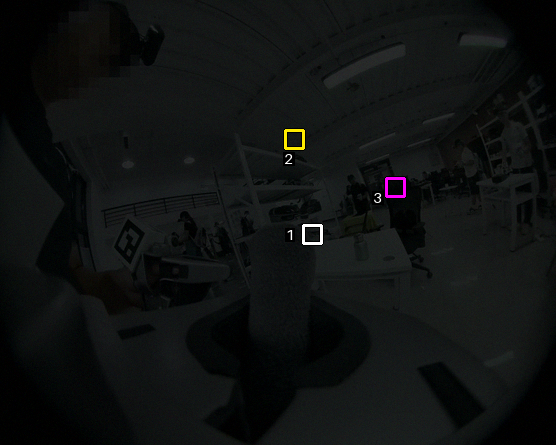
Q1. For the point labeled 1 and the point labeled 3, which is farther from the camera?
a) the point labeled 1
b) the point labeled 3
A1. a)

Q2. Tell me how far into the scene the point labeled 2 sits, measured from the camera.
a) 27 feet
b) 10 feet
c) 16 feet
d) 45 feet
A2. b)

